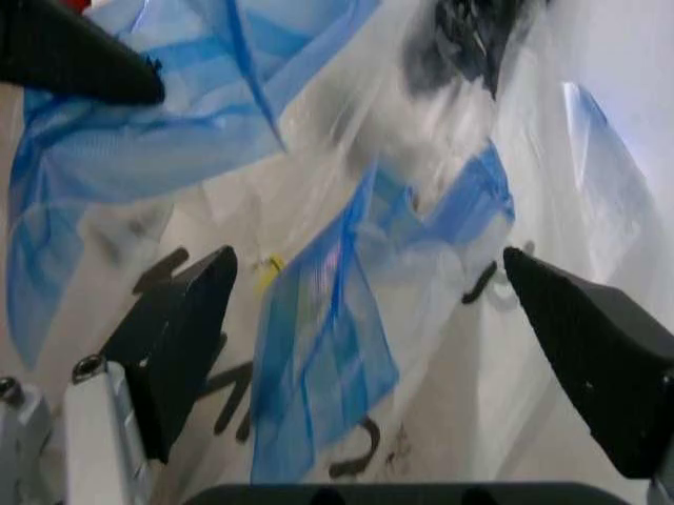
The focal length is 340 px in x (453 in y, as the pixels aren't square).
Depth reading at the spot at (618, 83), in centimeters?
roughly 22.7 centimeters
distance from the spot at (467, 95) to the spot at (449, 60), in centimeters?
roughly 2.4 centimeters
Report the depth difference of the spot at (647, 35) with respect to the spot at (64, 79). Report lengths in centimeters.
roughly 12.4 centimeters
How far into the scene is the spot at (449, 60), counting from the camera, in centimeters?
roughly 25.7 centimeters
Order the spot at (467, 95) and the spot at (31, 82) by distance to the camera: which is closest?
the spot at (31, 82)
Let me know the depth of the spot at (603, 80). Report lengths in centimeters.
roughly 23.1 centimeters
